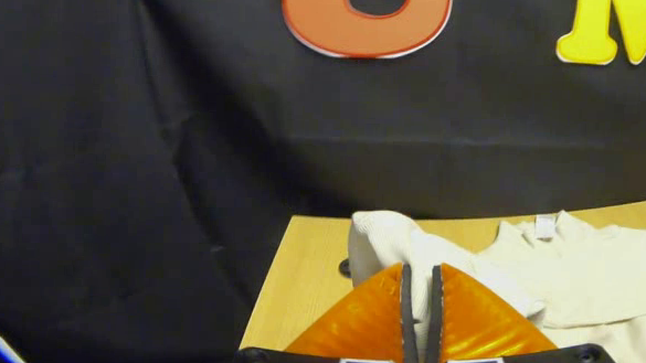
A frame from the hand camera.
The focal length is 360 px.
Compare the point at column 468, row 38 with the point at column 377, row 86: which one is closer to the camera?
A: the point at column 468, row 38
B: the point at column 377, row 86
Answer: A
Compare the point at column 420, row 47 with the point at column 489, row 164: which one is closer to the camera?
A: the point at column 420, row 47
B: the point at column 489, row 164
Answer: A
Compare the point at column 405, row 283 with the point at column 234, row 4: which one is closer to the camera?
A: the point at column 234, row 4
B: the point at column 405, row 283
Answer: B
